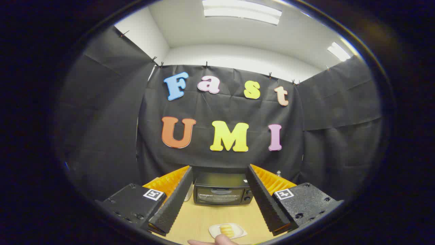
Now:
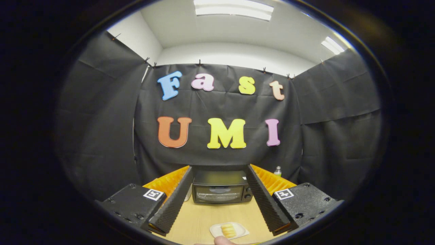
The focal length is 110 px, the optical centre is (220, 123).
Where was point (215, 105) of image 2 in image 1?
[220, 108]
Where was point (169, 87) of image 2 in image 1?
[175, 88]
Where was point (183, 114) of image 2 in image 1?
[187, 115]
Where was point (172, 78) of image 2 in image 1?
[178, 78]
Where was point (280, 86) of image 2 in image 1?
[285, 92]
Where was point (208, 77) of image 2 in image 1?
[214, 80]
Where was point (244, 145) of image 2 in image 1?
[246, 149]
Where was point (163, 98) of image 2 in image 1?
[169, 98]
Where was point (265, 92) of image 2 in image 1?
[269, 97]
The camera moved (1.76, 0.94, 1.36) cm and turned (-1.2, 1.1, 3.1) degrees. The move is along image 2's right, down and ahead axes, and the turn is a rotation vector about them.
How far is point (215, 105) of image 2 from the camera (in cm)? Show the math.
Same point in image 1: (220, 108)
Lens distortion: small
Corrected for the turn = (220, 108) rotated by (1.2, -1.1, -3.1) degrees = (217, 106)
Shift in x = 217 − 215 = 2 px, too small to triangulate
Estimated depth ≈ 101.9 cm
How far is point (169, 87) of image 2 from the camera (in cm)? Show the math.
Same point in image 1: (175, 88)
Lens distortion: too large to triangulate
Estimated depth ≈ 95.9 cm
